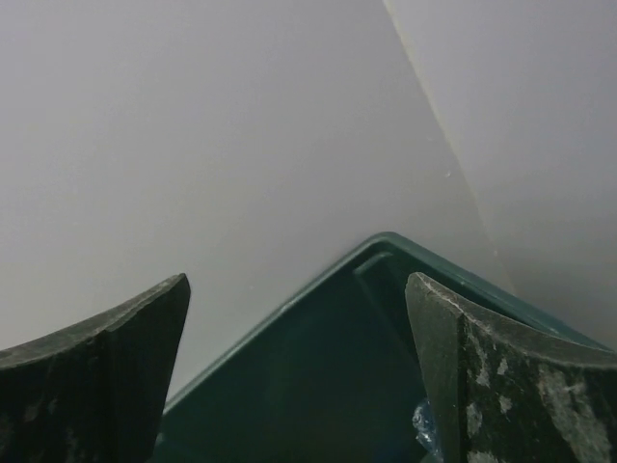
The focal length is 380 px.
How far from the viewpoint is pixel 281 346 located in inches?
13.18

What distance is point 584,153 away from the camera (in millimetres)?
248

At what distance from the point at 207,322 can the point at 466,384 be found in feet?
0.850

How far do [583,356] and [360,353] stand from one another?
316mm

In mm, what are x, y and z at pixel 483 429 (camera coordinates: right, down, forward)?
(39, 44, 85)

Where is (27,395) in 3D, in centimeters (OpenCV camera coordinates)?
(-5.0, 2.8, 6.5)

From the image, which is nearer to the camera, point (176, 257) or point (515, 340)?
point (515, 340)

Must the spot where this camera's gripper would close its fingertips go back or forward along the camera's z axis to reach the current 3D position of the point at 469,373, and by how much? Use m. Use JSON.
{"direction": "back", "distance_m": 0.058}

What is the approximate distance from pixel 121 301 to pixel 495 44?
1.061 ft

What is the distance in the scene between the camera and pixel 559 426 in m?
0.061

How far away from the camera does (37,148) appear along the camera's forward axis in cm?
24.0

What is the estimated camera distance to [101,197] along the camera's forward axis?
263mm

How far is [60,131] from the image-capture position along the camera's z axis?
0.243 meters

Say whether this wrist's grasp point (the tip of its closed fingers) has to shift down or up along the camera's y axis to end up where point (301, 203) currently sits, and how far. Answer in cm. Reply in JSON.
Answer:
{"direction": "up", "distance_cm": 4.6}

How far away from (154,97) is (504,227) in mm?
335

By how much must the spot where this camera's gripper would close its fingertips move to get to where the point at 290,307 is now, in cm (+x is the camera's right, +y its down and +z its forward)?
(-1.2, 4.4, 18.3)

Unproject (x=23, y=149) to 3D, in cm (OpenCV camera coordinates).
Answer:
(-18.3, -5.4, 23.7)

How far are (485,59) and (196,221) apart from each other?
24.2 cm

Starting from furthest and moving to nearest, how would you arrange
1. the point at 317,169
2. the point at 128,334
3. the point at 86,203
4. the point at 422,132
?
the point at 422,132
the point at 317,169
the point at 86,203
the point at 128,334

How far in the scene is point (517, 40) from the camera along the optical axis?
235mm

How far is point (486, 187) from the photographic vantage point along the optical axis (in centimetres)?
35.6

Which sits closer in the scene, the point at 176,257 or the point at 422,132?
the point at 176,257

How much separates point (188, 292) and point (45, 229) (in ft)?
0.549

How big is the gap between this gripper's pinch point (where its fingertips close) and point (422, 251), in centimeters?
17.6

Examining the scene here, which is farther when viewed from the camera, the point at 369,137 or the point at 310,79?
the point at 369,137

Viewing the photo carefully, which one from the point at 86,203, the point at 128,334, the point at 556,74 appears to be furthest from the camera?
the point at 86,203

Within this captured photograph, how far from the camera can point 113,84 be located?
0.820 ft
